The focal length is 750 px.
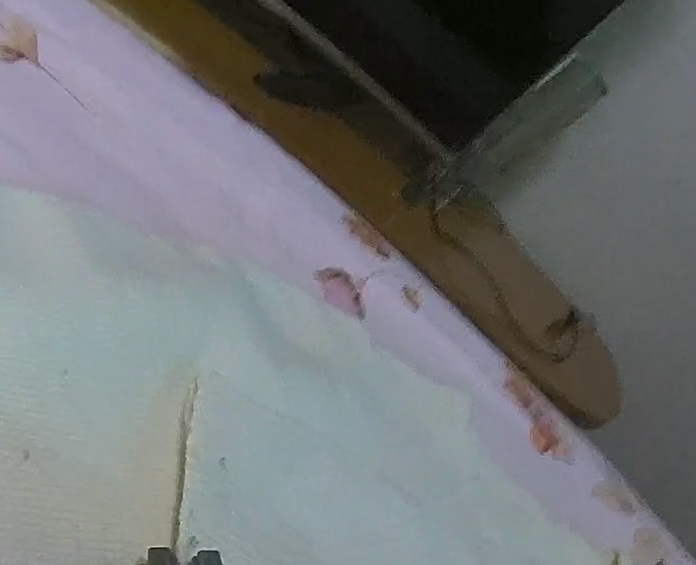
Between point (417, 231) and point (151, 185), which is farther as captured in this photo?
point (417, 231)

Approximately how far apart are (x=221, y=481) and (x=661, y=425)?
4.369 ft

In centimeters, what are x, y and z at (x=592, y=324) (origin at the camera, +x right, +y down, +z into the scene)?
(41.5, 6.0, 122.0)

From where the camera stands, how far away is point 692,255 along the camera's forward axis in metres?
1.179

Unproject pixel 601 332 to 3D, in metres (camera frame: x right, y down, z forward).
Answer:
(0.443, 0.074, 1.252)

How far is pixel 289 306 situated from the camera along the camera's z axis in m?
0.265

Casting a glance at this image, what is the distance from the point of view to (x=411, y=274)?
1.351 feet

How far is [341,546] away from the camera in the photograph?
0.197 m

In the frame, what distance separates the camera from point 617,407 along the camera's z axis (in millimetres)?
1032

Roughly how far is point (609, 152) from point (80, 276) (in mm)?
1061

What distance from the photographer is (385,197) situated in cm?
78.7

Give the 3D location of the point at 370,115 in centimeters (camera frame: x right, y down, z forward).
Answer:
(3.1, -19.7, 87.6)

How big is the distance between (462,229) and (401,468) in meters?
0.726

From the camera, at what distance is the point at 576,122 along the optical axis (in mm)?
1090

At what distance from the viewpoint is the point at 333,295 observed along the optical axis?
1.006ft

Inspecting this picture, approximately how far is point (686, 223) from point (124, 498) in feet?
3.896

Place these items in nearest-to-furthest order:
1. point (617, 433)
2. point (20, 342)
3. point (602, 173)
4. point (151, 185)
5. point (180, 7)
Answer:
point (20, 342)
point (151, 185)
point (180, 7)
point (602, 173)
point (617, 433)

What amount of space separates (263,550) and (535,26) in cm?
75.1

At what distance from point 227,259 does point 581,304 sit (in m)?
1.066

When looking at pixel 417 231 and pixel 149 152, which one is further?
pixel 417 231

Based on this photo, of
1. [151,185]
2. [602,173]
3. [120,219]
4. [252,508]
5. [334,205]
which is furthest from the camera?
[602,173]

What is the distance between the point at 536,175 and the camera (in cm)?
113.3
